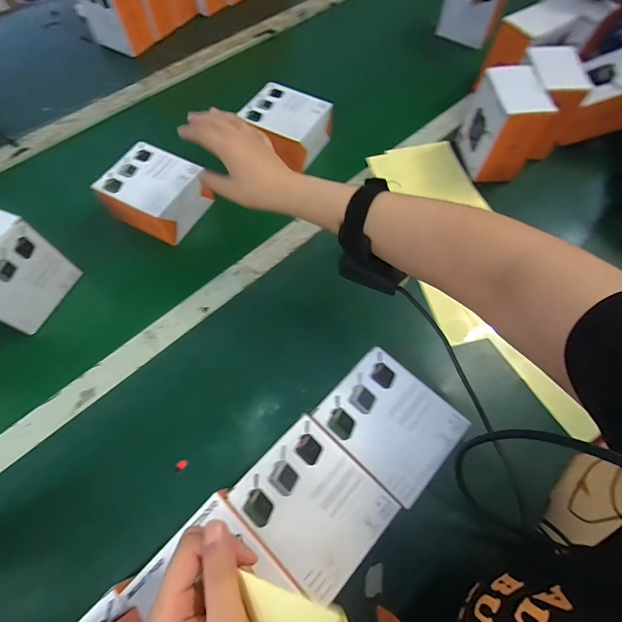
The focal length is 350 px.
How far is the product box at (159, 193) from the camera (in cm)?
48.8
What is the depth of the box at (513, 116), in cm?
50.1
